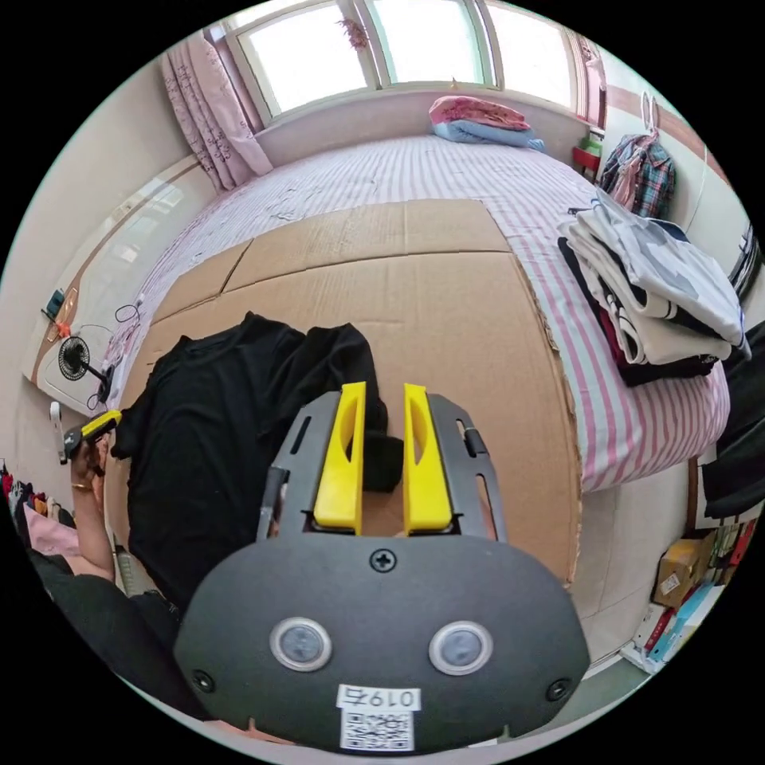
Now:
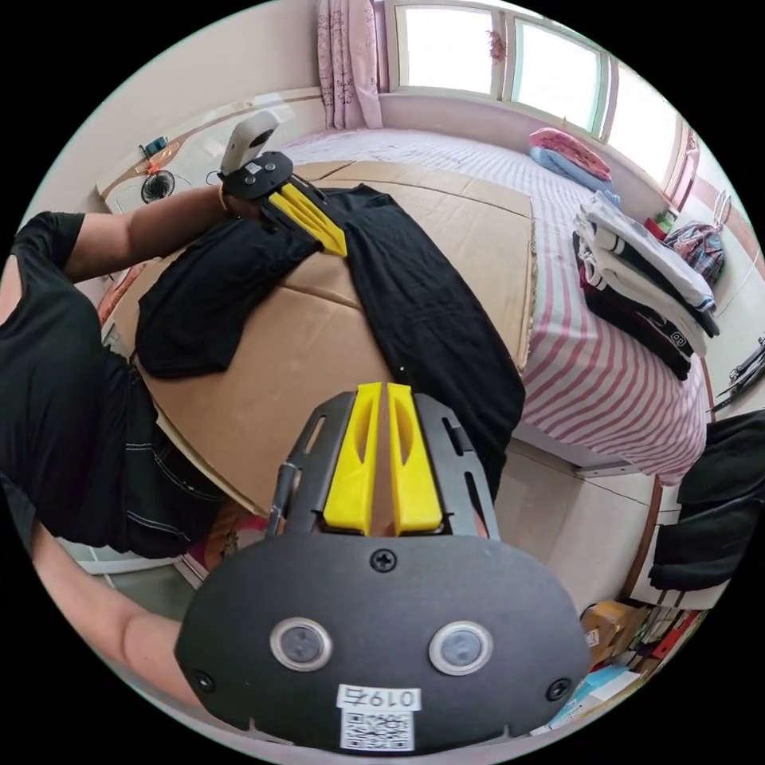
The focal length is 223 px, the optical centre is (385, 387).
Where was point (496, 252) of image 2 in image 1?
[512, 381]
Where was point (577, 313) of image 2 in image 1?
[617, 410]
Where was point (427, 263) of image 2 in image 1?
hidden
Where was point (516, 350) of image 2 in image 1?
[568, 559]
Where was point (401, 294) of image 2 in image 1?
hidden
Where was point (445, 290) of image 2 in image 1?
hidden
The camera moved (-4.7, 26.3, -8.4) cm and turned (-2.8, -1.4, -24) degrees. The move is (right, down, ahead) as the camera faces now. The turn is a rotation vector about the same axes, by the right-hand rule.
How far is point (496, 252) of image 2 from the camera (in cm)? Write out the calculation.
Match in image 1: (512, 381)
Lens distortion: too large to triangulate
Estimated depth ≈ 30.2 cm
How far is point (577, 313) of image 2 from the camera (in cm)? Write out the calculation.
Match in image 1: (617, 410)
Lens distortion: too large to triangulate
Estimated depth ≈ 27.5 cm
